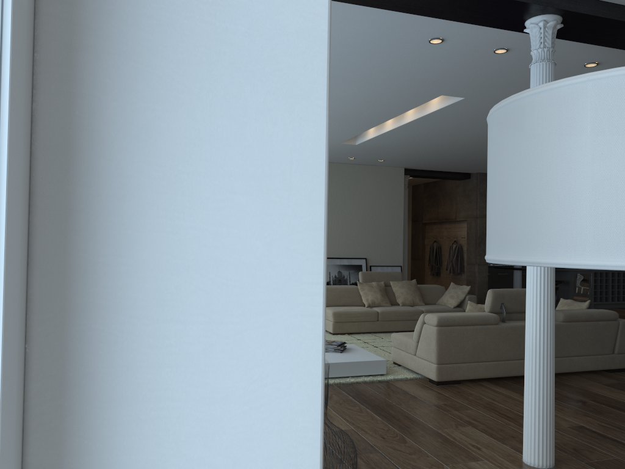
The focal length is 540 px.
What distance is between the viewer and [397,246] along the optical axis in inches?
433

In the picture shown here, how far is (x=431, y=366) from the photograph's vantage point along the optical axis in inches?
215

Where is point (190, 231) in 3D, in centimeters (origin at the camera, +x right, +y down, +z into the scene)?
(-14, 0, 61)

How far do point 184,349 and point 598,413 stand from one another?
4.95 meters

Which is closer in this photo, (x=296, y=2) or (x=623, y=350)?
(x=296, y=2)

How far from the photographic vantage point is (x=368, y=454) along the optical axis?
3.62m

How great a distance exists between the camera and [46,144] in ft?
1.85

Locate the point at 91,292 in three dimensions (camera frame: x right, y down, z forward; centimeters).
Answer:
(-23, 6, 58)

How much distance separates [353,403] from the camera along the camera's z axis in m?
4.75

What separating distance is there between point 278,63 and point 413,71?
15.2ft

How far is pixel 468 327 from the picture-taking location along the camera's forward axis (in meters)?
5.51

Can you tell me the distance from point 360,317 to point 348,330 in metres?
0.27

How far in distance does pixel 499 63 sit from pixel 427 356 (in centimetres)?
290

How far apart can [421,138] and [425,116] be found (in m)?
1.39

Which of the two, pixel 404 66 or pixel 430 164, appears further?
pixel 430 164

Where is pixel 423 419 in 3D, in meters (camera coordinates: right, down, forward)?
(0.89, 1.49, 4.37)

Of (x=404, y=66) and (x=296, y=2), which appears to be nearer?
(x=296, y=2)

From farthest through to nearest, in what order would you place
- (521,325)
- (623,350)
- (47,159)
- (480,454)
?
(623,350), (521,325), (480,454), (47,159)

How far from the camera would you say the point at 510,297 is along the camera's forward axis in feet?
19.3

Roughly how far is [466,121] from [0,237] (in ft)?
22.9

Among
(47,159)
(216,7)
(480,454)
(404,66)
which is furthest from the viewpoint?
(404,66)

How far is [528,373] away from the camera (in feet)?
11.5

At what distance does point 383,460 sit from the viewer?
3508 mm
